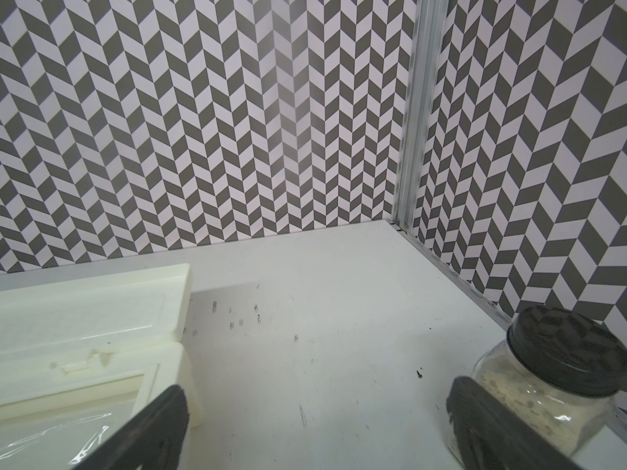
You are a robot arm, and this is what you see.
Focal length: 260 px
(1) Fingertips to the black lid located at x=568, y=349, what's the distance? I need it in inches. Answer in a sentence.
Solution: That's about 5 inches.
